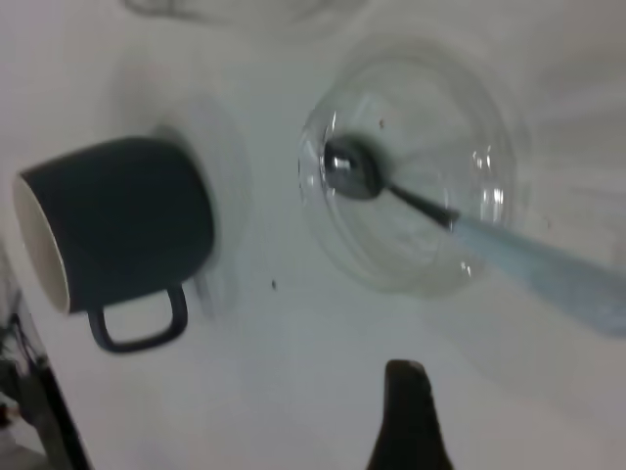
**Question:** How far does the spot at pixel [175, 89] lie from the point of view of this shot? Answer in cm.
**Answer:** Approx. 33.9cm

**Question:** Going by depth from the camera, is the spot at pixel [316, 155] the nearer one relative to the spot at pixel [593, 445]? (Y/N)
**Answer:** N

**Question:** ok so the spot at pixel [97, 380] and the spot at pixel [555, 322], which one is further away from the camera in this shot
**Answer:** The spot at pixel [97, 380]

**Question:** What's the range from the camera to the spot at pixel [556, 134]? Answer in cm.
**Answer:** Approx. 17.5cm

